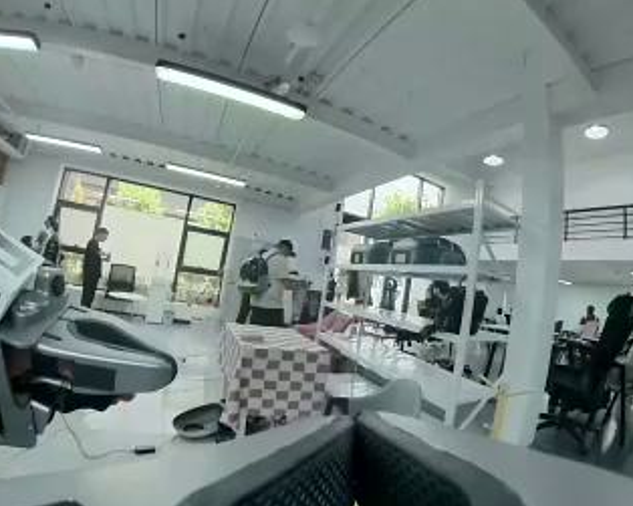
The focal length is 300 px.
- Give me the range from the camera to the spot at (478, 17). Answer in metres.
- 1.384 m.
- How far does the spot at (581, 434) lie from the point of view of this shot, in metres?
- 1.570 m.
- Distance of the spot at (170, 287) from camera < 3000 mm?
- No.
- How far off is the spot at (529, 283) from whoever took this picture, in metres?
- 1.683 m.
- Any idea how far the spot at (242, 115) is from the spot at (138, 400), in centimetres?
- 295.7 cm.
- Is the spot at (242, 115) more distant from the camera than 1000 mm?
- Yes.
